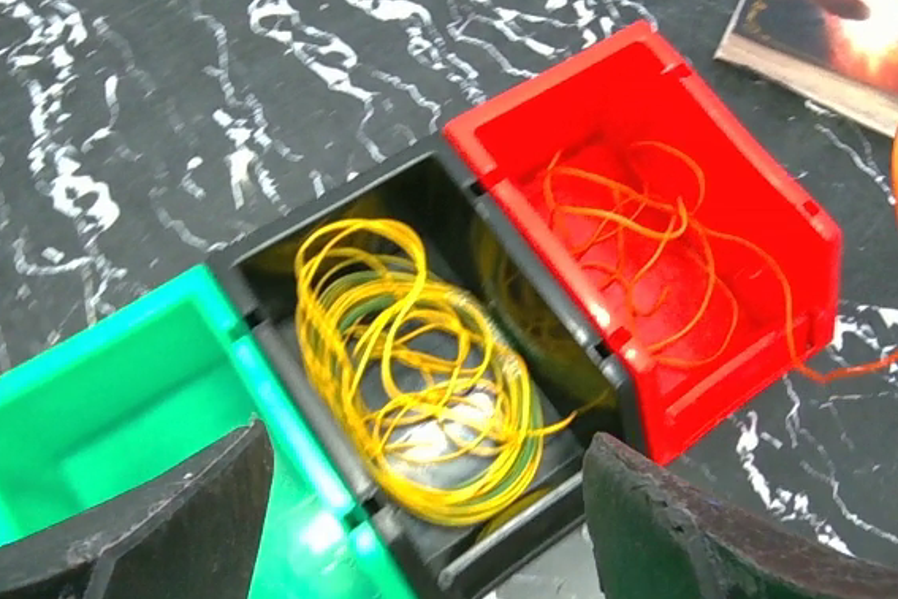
Operator: Which way, left or right, should the green plastic bin at pixel (102, 411) be dragged across the image to reach the book?
Robot: right
Operator: Which side of the frame should the red plastic bin at pixel (624, 97) be slid toward to align with the gripper?
Robot: left
Operator: with the book as reference, is the green plastic bin at pixel (102, 411) up or down in the image
Robot: down
